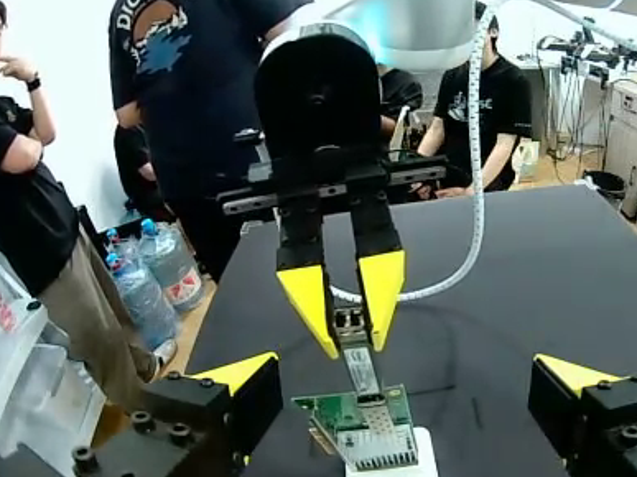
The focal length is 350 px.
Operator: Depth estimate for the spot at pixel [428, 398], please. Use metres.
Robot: 0.30 m
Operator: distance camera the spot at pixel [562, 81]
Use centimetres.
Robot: 180 cm
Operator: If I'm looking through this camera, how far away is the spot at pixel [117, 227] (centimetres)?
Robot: 171 cm
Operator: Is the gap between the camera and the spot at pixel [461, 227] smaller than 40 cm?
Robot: no
